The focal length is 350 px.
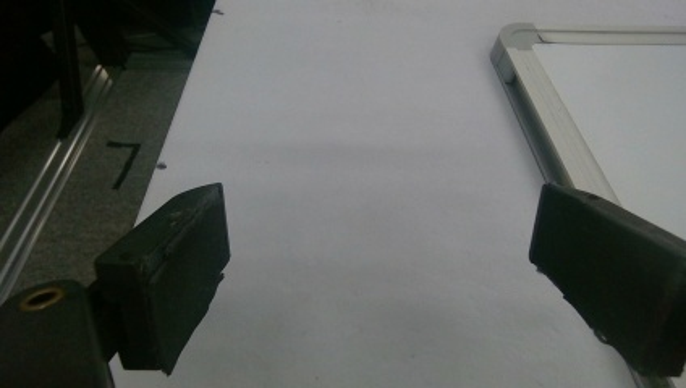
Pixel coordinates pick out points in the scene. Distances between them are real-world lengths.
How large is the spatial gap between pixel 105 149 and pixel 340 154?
40.82 inches

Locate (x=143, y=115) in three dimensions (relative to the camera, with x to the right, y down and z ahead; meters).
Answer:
(-0.594, -0.234, 1.036)

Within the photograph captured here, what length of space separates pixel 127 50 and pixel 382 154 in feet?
4.19

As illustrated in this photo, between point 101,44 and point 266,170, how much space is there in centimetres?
121.8

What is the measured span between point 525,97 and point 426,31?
0.08 meters

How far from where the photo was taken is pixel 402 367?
11.0 centimetres

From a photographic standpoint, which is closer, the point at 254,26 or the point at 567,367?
the point at 567,367

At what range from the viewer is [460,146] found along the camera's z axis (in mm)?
165

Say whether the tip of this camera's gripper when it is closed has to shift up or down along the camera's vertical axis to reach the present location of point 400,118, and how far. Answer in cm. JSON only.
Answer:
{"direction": "up", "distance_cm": 4.5}

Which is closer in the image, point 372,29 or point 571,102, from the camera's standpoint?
point 571,102

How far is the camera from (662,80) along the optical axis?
0.629 feet

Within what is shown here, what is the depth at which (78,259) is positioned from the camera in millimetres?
781

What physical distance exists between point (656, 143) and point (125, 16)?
1.31 meters

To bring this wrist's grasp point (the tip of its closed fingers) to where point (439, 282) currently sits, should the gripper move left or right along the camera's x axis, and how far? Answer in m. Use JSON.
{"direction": "right", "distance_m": 0.025}

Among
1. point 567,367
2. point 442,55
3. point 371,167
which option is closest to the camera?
point 567,367

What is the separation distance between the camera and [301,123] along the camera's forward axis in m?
0.17

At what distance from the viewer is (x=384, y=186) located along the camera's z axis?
15.0 centimetres

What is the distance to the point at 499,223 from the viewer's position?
142 mm

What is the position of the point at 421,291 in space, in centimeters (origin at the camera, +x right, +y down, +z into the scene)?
(2.8, 3.5, 12.4)

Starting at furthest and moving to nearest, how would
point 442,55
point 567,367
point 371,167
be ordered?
point 442,55, point 371,167, point 567,367

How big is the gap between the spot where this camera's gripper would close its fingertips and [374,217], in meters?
0.03

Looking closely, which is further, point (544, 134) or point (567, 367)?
point (544, 134)

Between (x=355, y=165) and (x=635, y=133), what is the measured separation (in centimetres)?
13.7

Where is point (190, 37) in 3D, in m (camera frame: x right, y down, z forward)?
(-0.479, -0.490, 1.093)

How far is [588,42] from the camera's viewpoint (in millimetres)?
203

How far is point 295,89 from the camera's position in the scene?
0.595 ft

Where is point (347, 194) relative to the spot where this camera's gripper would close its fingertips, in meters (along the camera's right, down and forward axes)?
(-0.008, -0.007, 0.033)
